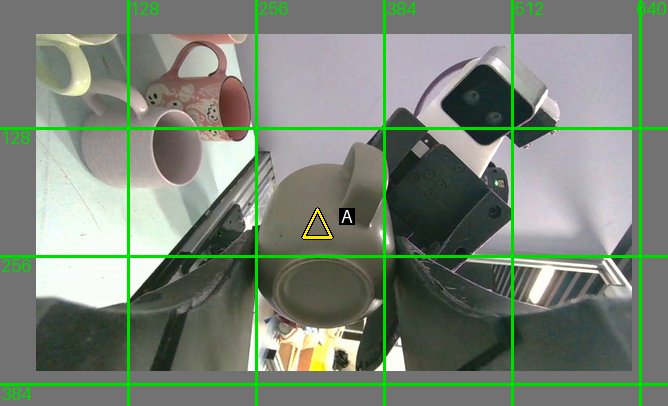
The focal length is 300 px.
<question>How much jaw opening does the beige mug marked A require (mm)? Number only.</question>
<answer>53</answer>
